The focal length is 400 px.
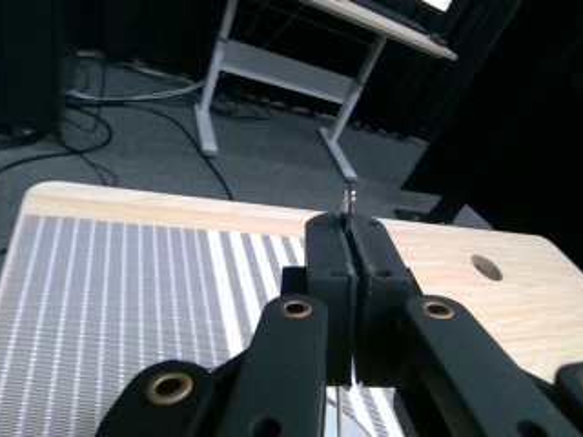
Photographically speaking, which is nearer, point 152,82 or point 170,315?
point 170,315

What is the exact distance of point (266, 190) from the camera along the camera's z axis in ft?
5.587

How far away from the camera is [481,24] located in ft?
7.430

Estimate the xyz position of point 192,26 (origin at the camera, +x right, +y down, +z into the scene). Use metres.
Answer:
(-0.503, -0.978, 2.021)

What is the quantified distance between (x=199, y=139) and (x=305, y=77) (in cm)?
63.2

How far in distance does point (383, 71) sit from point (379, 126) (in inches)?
15.61

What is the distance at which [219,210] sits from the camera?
1.412ft

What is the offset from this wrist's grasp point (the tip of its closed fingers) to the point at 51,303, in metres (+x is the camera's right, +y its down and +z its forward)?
(-0.184, 0.053, 0.173)

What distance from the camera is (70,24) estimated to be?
1.378m

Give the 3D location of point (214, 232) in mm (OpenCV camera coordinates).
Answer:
(-77, 14, 401)

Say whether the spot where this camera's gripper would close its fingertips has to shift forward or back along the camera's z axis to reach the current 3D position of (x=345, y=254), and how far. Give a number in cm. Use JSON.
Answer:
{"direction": "back", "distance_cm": 2.4}

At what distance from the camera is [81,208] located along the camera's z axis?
0.361 metres

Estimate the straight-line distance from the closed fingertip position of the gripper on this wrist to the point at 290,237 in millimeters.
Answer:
327

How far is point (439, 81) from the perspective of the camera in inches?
100.22

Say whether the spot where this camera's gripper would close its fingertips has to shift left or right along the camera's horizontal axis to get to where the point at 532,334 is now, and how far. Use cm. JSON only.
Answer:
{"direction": "right", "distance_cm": 28.1}

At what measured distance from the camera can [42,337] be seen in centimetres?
26.6

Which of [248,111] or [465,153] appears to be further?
[248,111]

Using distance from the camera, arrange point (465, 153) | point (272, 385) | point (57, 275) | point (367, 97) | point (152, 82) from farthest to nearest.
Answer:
point (367, 97) → point (152, 82) → point (465, 153) → point (57, 275) → point (272, 385)

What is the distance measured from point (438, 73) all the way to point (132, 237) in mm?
2582

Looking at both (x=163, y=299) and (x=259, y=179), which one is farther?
(x=259, y=179)

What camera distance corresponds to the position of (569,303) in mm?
558

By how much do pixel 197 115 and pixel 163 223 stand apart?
64.46 inches

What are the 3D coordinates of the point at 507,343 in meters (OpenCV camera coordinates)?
(0.245, 0.142, 0.437)

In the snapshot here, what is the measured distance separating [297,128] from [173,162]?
0.902 meters

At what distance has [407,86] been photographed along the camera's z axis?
2.518 metres

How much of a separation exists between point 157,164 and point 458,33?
188.0 cm

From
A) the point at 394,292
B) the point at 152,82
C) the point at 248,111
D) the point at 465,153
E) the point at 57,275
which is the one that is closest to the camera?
the point at 394,292
